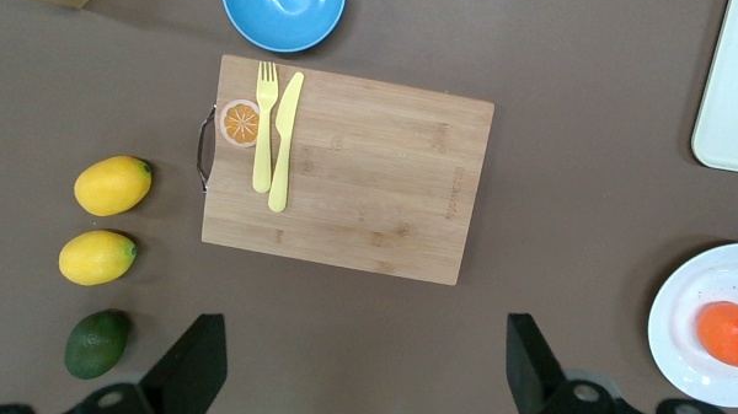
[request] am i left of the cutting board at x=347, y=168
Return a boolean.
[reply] false
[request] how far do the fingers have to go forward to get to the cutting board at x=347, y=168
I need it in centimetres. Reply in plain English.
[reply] The axial distance from the jaws to the cutting board at x=347, y=168 is 42.1 centimetres.
